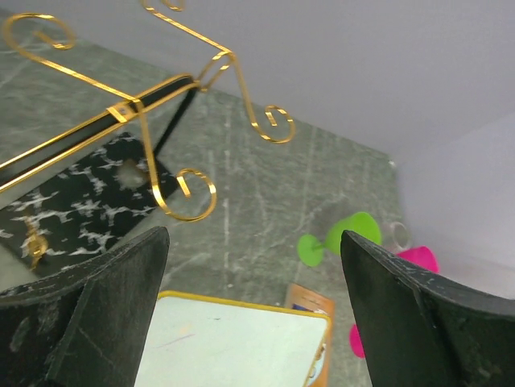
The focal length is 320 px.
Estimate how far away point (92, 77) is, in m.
0.588
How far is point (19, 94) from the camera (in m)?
0.512
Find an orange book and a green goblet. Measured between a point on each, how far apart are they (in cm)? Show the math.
Orange book: pixel (301, 298), depth ≈ 65.5 cm
Green goblet: pixel (362, 223), depth ≈ 63.2 cm
Offset across the image ≈ 19.8 cm
Depth offset = 65.5 - 63.2 = 2.3 cm
Total distance = √(offset across the image² + depth offset²) = √(19.8² + 2.3²) = 19.9 cm
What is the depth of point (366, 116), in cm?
84.4
